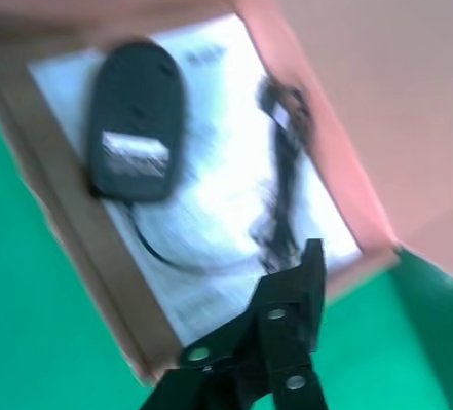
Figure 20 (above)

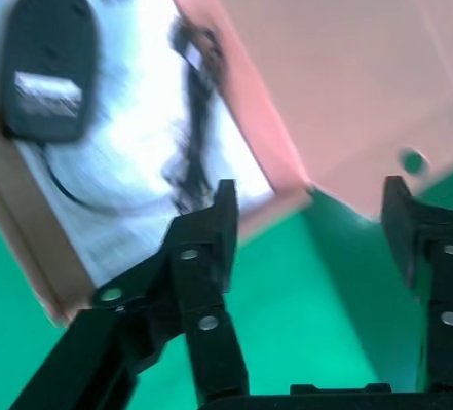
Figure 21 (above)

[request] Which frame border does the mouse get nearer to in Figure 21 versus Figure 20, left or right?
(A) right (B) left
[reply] B
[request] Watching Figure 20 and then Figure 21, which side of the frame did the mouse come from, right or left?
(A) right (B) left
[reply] A
